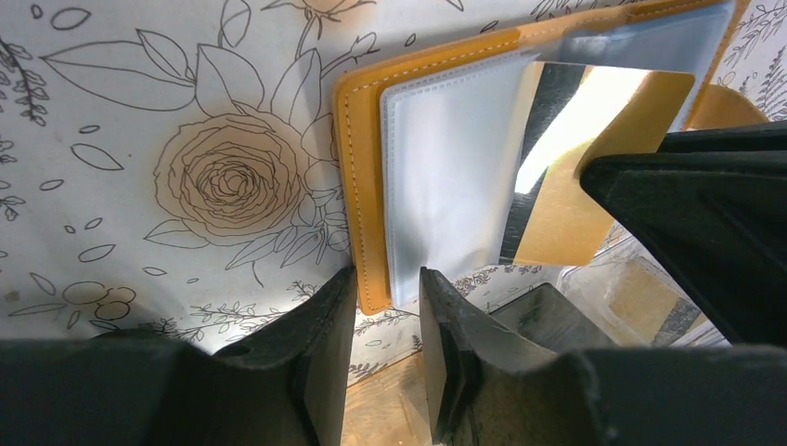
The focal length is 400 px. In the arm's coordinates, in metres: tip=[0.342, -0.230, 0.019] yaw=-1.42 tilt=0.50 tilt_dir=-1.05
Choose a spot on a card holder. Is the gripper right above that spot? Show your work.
Card holder: at (362, 85)
Going straight down, the gripper lands at: (388, 275)
Gap right in the picture ≈ -0.006 m
Gap up in the picture ≈ 0.073 m
Picture right, in the arm's axes = (cos(yaw), sin(yaw)) = (cos(-1.42), sin(-1.42)) = (0.150, -0.989)
Picture up, in the arm's axes = (-sin(yaw), cos(yaw)) = (0.989, 0.150)
Move = gap right × picture right + gap up × picture up = -0.006 × (0.150, -0.989) + 0.073 × (0.989, 0.150) = (0.071, 0.017) m
New position = tip + move = (0.342, -0.230) + (0.071, 0.017) = (0.413, -0.213) m
Distance to move = √(0.071² + 0.017²) = 0.073 m
Lined up (within 0.02 m)? 0.073 ≥ 0.02, so no
